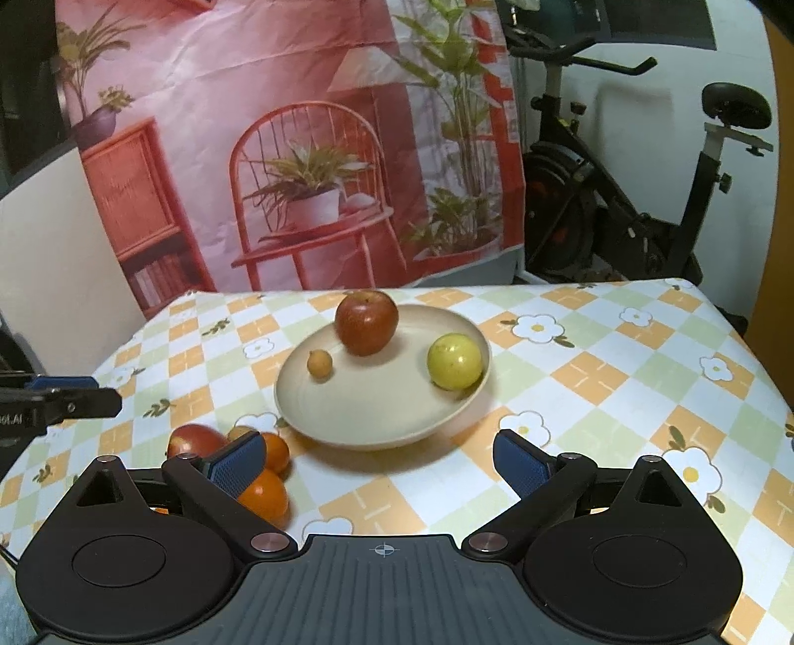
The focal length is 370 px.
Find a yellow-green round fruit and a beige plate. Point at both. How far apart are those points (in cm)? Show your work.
Yellow-green round fruit: pixel (453, 356), depth ≈ 29.4 cm
Beige plate: pixel (376, 402), depth ≈ 32.1 cm
Difference in the image plane ≈ 7.4 cm
Depth difference = 32.1 - 29.4 = 2.7 cm
Distance = √(difference in the image plane² + depth difference²) = √(7.4² + 2.7²) = 7.9 cm
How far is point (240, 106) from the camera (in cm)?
70.1
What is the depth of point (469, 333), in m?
0.345
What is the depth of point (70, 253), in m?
0.874
